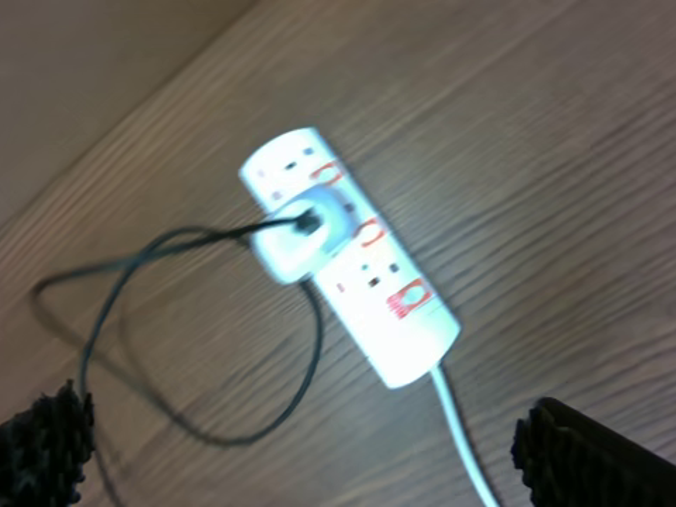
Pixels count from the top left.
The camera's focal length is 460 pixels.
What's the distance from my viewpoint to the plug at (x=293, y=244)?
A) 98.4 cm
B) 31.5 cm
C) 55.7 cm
B
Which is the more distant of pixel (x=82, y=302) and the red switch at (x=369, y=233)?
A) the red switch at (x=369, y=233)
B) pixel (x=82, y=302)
B
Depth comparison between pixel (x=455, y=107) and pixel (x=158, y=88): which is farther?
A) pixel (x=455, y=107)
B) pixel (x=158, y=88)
B
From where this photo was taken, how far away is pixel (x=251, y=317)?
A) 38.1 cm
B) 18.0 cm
A
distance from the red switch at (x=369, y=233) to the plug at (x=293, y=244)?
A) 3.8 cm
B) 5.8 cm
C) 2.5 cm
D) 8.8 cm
B
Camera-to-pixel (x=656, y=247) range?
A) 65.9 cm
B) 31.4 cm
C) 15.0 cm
B
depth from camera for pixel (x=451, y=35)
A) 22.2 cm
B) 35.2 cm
B
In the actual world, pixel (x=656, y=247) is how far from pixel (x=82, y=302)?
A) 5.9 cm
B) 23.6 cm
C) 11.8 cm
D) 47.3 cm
D
